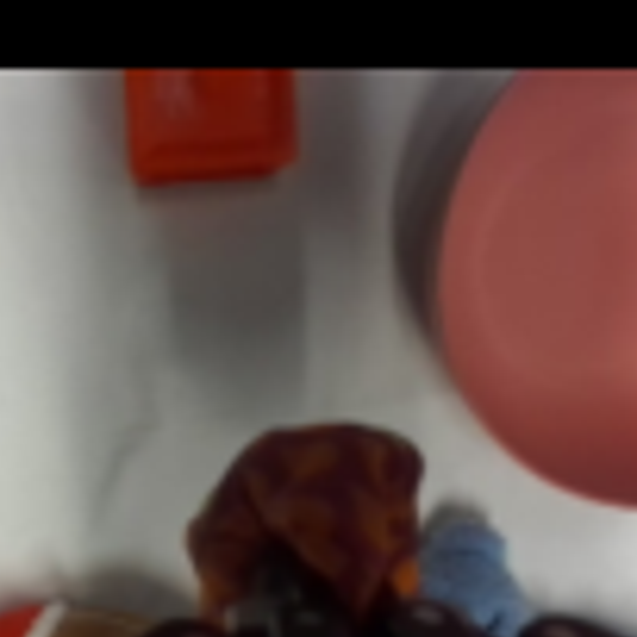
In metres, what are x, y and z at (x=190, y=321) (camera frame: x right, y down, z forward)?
(-0.052, 0.001, 0.311)

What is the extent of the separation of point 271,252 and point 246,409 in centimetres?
6.4

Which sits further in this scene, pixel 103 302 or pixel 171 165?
pixel 103 302

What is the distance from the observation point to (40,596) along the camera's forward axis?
0.304 metres

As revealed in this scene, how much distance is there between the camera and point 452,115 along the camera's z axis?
0.326 meters

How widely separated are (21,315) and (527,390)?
0.207 m

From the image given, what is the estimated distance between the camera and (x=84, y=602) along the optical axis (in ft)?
1.010

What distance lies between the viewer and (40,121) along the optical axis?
29.8 cm

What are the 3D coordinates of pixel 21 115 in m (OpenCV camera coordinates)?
(-0.114, -0.078, 0.297)

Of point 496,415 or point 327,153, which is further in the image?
point 327,153

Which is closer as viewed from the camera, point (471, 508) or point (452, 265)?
point (452, 265)

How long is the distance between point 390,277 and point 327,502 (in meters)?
0.197

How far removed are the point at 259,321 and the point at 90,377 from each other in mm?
73

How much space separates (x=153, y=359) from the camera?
0.309 metres

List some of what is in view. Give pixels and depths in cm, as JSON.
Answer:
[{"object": "ball", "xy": [315, 515], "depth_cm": 13.4}]

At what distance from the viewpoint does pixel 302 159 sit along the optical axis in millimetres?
317

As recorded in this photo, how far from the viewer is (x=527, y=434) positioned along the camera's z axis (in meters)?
0.296

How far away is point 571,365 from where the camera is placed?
0.334 m
